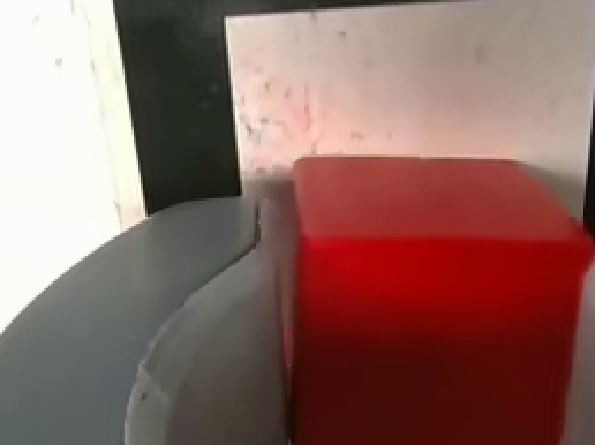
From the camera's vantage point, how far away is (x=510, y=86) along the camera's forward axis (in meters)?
0.156

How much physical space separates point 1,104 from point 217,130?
0.039 metres

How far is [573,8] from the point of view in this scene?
150 mm

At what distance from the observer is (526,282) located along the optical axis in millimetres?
118

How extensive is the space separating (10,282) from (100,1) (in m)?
0.058

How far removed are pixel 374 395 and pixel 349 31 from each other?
2.50 inches

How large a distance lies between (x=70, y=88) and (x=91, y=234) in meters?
0.028

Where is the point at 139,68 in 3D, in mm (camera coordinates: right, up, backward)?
(-27, 26, -156)

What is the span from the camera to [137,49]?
154 millimetres

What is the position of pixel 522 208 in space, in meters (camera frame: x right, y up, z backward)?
(0.032, 0.002, -0.132)

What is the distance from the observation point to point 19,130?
0.528ft

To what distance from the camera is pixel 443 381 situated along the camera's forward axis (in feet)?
0.393

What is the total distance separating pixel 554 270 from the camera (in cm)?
11.9

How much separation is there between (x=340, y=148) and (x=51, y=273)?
0.061 m

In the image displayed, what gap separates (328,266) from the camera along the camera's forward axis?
0.389 ft

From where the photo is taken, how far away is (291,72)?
0.155m

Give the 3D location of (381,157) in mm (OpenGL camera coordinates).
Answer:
(14, 11, -158)
